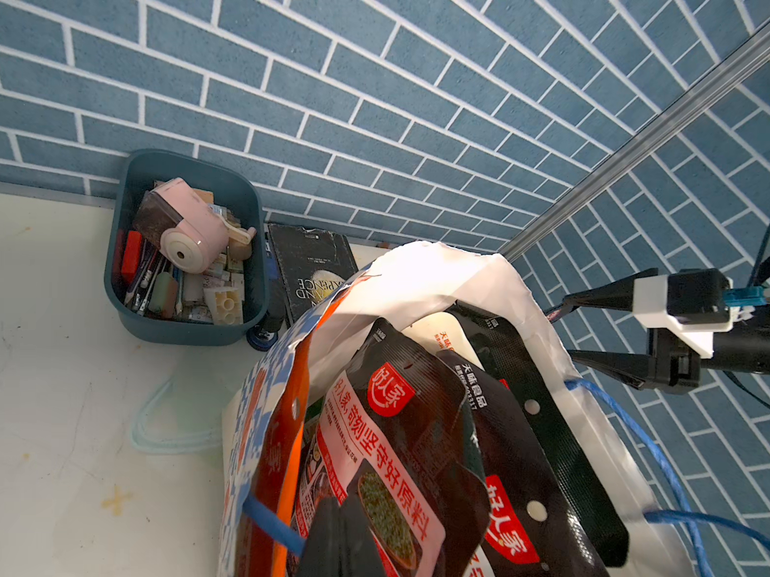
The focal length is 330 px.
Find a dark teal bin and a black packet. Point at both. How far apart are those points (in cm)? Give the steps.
Dark teal bin: pixel (151, 164), depth: about 42.3 cm
Black packet: pixel (494, 337), depth: about 24.9 cm
Difference across the image: about 40.9 cm
Depth difference = 42.3 - 24.9 = 17.4 cm
Straight-line distance = sqrt(difference across the image^2 + depth difference^2) = sqrt(40.9^2 + 17.4^2) = 44.4 cm
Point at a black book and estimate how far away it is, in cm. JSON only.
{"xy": [311, 252], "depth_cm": 52.6}
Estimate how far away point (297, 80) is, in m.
0.396
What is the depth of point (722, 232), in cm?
55.1
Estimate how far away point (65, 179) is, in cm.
42.2
